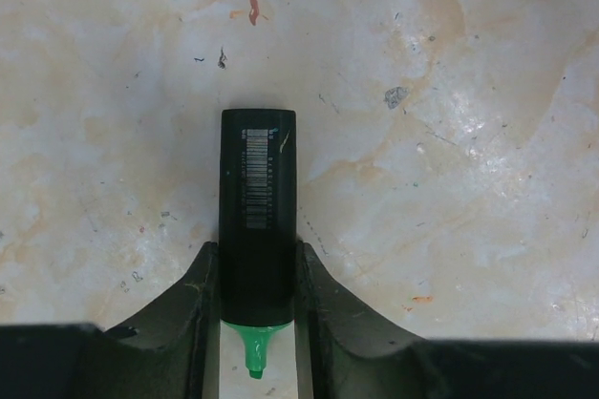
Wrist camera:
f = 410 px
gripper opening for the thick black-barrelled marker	2.6 centimeters
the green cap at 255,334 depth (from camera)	14.5 centimeters
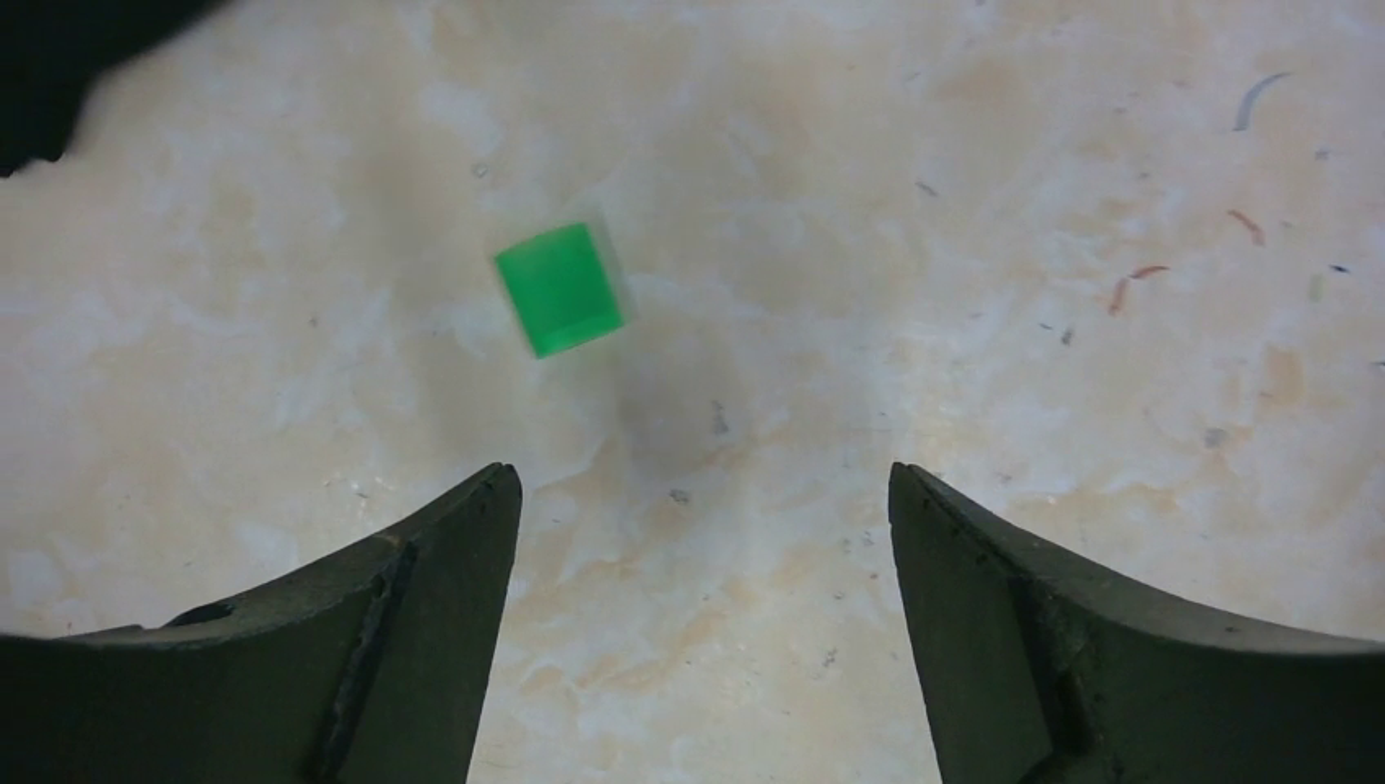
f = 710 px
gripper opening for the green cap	2.6 centimeters
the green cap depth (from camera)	19.0 centimeters
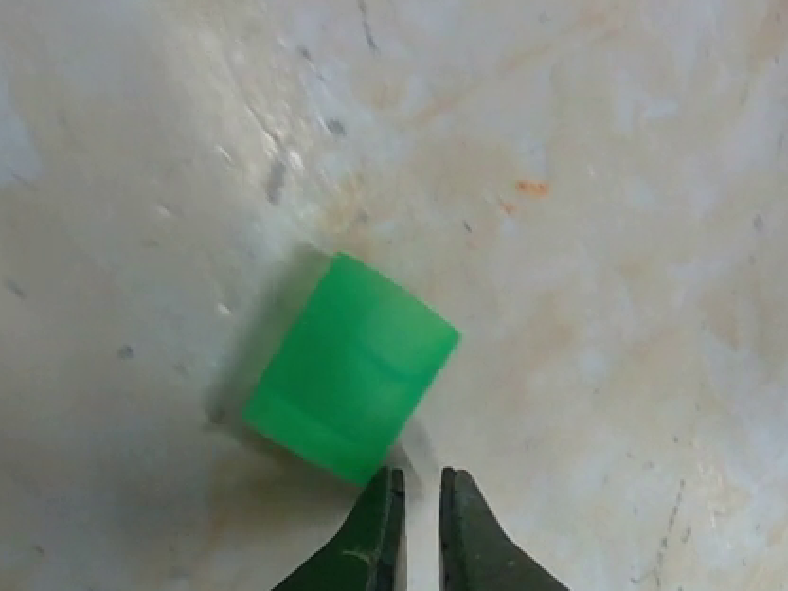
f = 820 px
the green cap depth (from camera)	13.4 centimeters
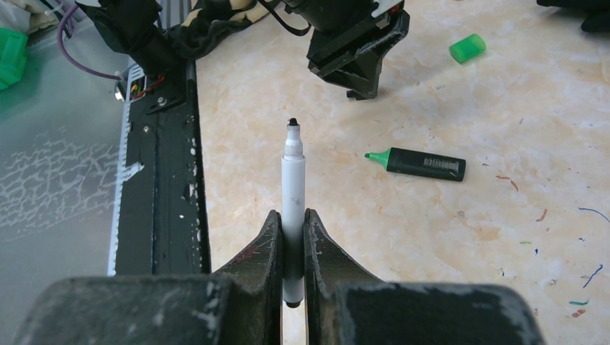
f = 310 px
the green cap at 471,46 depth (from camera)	35.7 centimeters
